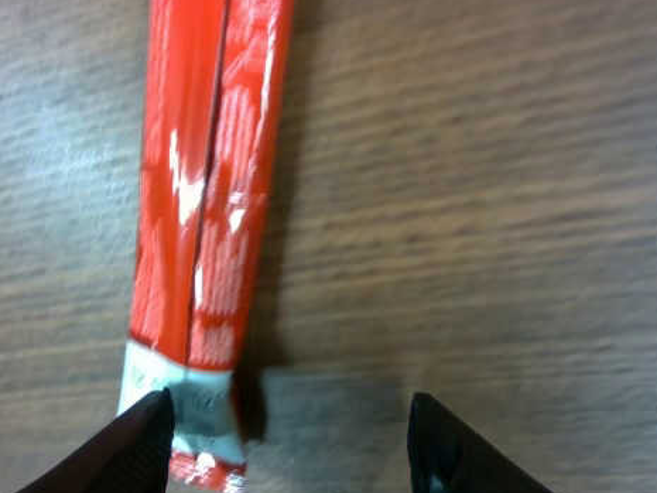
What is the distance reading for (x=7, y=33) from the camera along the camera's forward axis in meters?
0.10

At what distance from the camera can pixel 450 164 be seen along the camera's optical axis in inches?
3.67

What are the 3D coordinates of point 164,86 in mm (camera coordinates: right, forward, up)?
(-31, 83, 30)

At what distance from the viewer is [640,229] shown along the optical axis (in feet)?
0.30

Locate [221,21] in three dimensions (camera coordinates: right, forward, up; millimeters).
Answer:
(-19, 80, 40)

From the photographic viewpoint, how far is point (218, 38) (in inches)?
3.17

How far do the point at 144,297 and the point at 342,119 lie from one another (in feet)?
0.18

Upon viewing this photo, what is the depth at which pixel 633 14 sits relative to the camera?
0.09 m

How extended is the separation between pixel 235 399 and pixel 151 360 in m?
0.02

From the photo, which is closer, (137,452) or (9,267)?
(137,452)

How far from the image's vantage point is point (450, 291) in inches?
3.85

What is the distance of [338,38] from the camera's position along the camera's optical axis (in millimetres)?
92

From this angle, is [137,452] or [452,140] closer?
[137,452]

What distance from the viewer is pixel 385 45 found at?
0.298 feet

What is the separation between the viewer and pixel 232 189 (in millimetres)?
85

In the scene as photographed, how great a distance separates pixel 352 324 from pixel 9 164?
0.09 meters

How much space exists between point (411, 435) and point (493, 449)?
0.03 m

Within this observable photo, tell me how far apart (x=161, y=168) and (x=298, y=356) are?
0.05 m

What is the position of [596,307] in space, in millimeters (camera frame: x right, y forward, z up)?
(53, 95, -12)

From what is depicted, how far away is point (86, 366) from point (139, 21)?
8.4 cm
